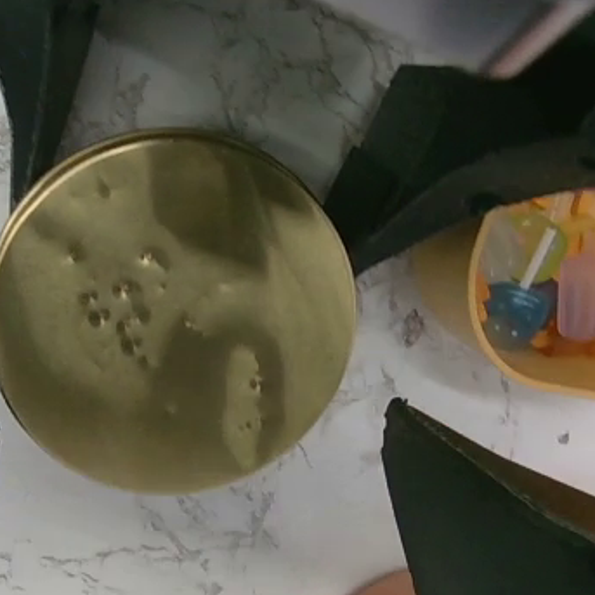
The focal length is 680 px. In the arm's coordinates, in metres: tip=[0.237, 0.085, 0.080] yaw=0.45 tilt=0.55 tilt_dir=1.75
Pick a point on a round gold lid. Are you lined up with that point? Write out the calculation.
Round gold lid: pixel (170, 280)
Going straight down, the gripper lands at: (182, 419)
Offset right in the picture ~ -0.002 m
Offset up in the picture ~ 0.033 m
Picture right, in the arm's axes = (cos(yaw), sin(yaw)) = (cos(0.45), sin(0.45)) = (0.900, 0.435)
Picture up, in the arm's axes = (-sin(yaw), cos(yaw)) = (-0.435, 0.900)
Move = offset right * picture right + offset up * picture up = -0.002 * (0.900, 0.435) + 0.033 * (-0.435, 0.900) = (-0.016, 0.029) m
New position = tip + move = (0.237, 0.085) + (-0.016, 0.029) = (0.221, 0.114) m
Distance to move = sqrt((-0.016)**2 + 0.029**2) = 0.033 m
Lined up (within 0.02 m)? 0.033 >= 0.02, so no
